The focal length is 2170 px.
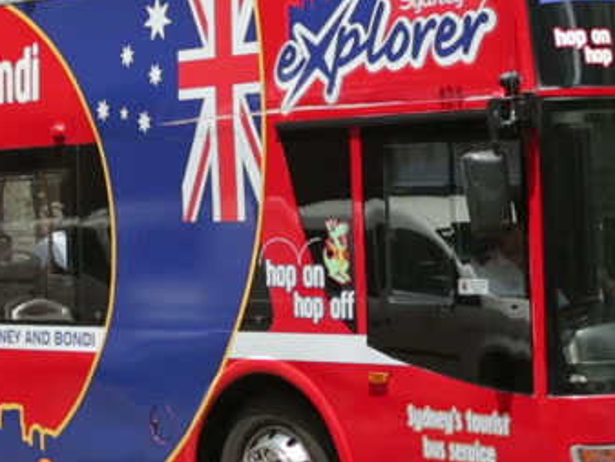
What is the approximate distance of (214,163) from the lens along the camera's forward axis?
11425 mm

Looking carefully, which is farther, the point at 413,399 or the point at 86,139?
the point at 86,139

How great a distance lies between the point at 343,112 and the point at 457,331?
51.7 inches

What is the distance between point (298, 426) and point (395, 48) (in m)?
1.99

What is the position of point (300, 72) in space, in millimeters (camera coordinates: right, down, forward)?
(-37, -796, 10858)

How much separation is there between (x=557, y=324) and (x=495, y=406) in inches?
20.8

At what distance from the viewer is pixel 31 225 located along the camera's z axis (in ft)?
41.9

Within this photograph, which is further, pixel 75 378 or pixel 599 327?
pixel 75 378

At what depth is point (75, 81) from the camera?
491 inches

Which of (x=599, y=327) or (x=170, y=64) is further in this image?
(x=170, y=64)

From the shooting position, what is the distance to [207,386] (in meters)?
11.4

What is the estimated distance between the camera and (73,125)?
1245 centimetres

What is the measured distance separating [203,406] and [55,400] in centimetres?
143

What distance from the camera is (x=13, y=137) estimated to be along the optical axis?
42.5ft

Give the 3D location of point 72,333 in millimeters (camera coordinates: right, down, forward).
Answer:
(-1344, 583, 12390)

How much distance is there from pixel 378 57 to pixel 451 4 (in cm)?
57

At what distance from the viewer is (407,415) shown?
10.2 metres

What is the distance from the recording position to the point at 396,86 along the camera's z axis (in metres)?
10.3

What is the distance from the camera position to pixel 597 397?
9366mm

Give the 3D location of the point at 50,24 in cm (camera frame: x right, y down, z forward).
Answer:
(-152, -121, 1273)

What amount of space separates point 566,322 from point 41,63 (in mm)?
4538
